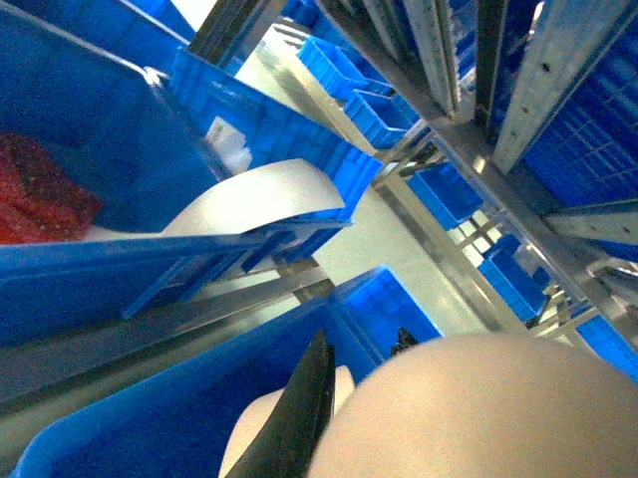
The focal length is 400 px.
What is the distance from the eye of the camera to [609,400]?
5.5 centimetres

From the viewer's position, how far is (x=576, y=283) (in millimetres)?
683

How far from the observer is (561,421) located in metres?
0.053

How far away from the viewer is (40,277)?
256 mm

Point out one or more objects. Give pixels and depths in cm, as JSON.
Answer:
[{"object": "red mass", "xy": [41, 193], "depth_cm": 45.3}]

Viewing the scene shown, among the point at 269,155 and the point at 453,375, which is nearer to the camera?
the point at 453,375

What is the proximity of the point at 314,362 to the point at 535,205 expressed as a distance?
0.767m

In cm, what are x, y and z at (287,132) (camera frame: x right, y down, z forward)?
(-6.8, -18.7, 64.8)

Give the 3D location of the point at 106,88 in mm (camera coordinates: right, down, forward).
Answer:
(-304, -220, 542)

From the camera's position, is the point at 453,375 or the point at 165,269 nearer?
the point at 453,375

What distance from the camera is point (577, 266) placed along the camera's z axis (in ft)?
2.283

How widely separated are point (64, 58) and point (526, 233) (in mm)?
756

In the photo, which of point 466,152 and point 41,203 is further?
point 466,152

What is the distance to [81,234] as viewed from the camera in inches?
19.09

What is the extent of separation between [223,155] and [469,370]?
2.144 feet

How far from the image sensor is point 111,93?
0.551m

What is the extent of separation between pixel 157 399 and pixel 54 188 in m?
0.355

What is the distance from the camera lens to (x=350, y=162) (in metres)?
0.698
